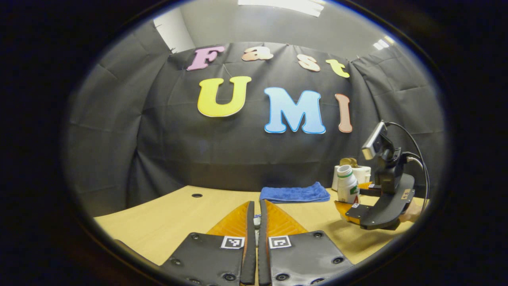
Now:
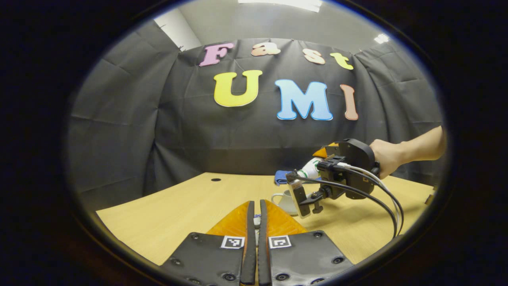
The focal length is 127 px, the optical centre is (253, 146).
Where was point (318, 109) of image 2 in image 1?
[309, 121]
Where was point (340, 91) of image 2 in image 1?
[334, 101]
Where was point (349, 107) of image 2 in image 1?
[343, 118]
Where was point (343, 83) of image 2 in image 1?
[338, 92]
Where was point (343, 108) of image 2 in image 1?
[337, 120]
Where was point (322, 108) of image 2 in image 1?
[314, 120]
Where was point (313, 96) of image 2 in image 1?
[305, 106]
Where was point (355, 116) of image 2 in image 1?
[349, 129]
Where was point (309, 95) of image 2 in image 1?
[301, 106]
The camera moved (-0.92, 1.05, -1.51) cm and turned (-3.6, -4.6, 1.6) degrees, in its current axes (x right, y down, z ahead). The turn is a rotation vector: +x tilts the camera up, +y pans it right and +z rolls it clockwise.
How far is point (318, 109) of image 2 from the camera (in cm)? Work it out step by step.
Match in image 1: (309, 121)
Lens distortion: too large to triangulate
Estimated depth ≈ 57.9 cm
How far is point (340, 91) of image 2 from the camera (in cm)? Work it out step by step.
Match in image 1: (334, 101)
Lens distortion: too large to triangulate
Estimated depth ≈ 55.7 cm
